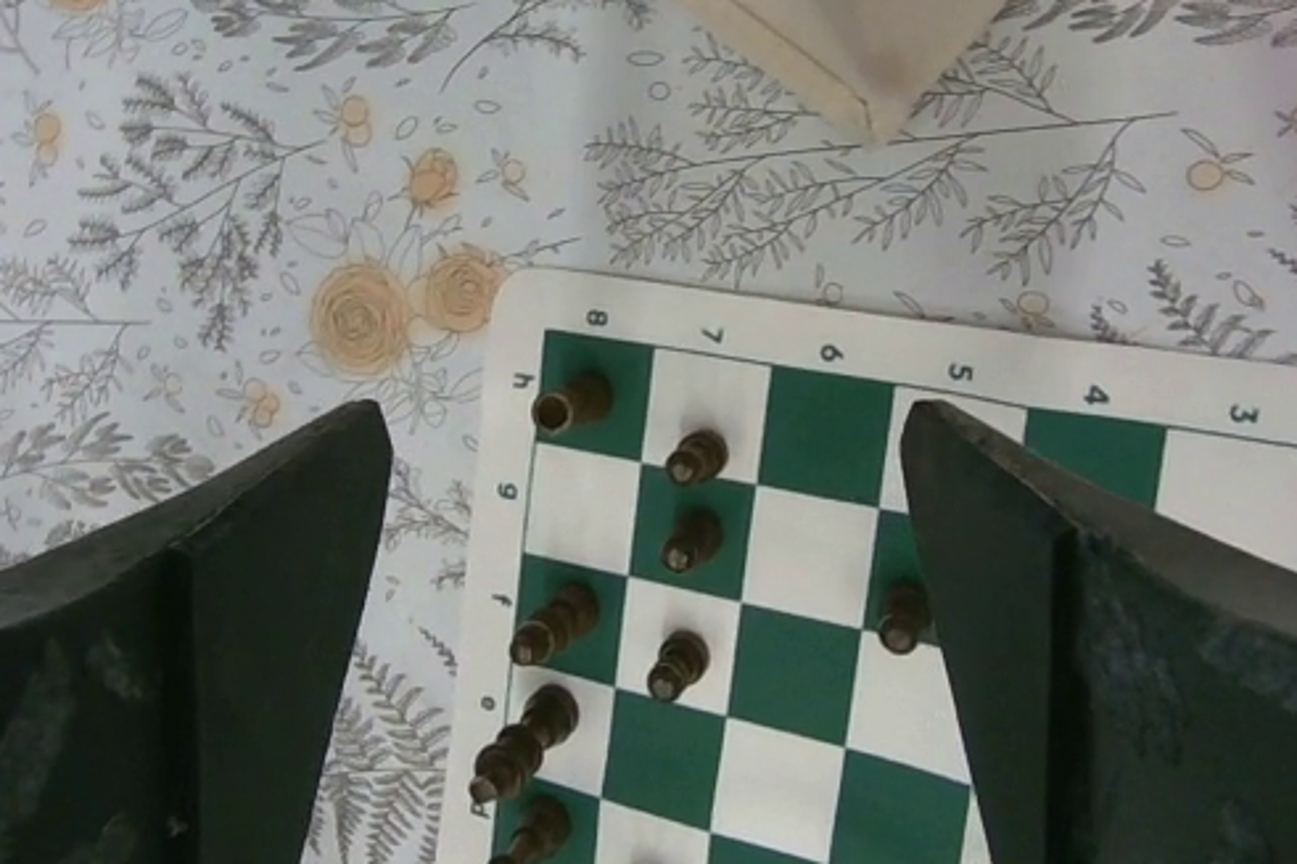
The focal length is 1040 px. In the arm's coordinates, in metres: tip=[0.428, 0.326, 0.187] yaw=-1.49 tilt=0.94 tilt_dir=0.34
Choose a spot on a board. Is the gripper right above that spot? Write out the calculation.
Board: at (801, 791)
Where the gripper would land: (836, 377)
Offset right in the image ≈ -0.014 m
Offset up in the image ≈ -0.126 m
Image right, in the arm's axes = (cos(yaw), sin(yaw)) = (cos(-1.49), sin(-1.49)) = (0.081, -0.997)
Image up, in the arm's axes = (-sin(yaw), cos(yaw)) = (0.997, 0.081)
Move = offset right × image right + offset up × image up = -0.014 × (0.081, -0.997) + (-0.126) × (0.997, 0.081) = (-0.127, 0.004) m
Goal = tip + move = (0.428, 0.326) + (-0.127, 0.004) = (0.301, 0.330) m
Length of the move = √((-0.127)² + 0.004²) = 0.127 m
Lined up (within 0.02 m)? 0.127 ≥ 0.02, so no
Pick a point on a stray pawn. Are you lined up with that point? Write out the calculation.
Stray pawn: at (701, 458)
Where the gripper would land: (836, 377)
Offset right in the image ≈ -0.036 m
Offset up in the image ≈ -0.022 m
Image right, in the arm's axes = (cos(yaw), sin(yaw)) = (cos(-1.49), sin(-1.49)) = (0.081, -0.997)
Image up, in the arm's axes = (-sin(yaw), cos(yaw)) = (0.997, 0.081)
Move = offset right × image right + offset up × image up = -0.036 × (0.081, -0.997) + (-0.022) × (0.997, 0.081) = (-0.025, 0.034) m
Goal = tip + move = (0.428, 0.326) + (-0.025, 0.034) = (0.403, 0.360) m
Length of the move = √((-0.025)² + 0.034²) = 0.042 m
Lined up (within 0.02 m)? 0.042 ≥ 0.02, so no
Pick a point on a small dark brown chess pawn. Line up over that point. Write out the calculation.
Small dark brown chess pawn: at (682, 659)
Where the gripper would land: (836, 377)
Offset right in the image ≈ -0.046 m
Offset up in the image ≈ -0.085 m
Image right, in the arm's axes = (cos(yaw), sin(yaw)) = (cos(-1.49), sin(-1.49)) = (0.081, -0.997)
Image up, in the arm's axes = (-sin(yaw), cos(yaw)) = (0.997, 0.081)
Move = offset right × image right + offset up × image up = -0.046 × (0.081, -0.997) + (-0.085) × (0.997, 0.081) = (-0.088, 0.039) m
Goal = tip + move = (0.428, 0.326) + (-0.088, 0.039) = (0.340, 0.365) m
Length of the move = √((-0.088)² + 0.039²) = 0.096 m
Already lined up (within 0.02 m)? 0.096 ≥ 0.02, so no
